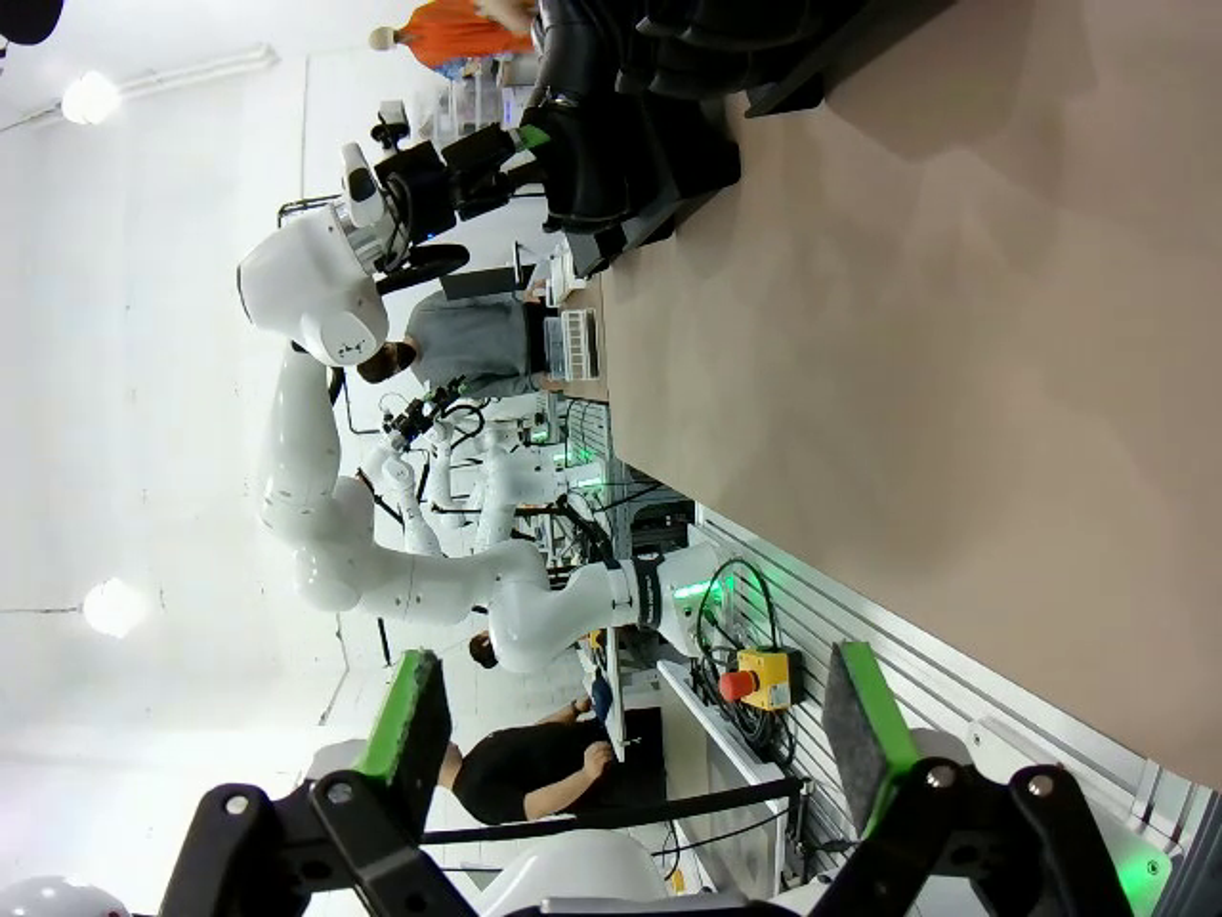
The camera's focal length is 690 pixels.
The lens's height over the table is 24.6 cm.
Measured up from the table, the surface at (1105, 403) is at 0.0 cm.
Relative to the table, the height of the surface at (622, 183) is 9.3 cm.
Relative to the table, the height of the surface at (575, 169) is 14.2 cm.
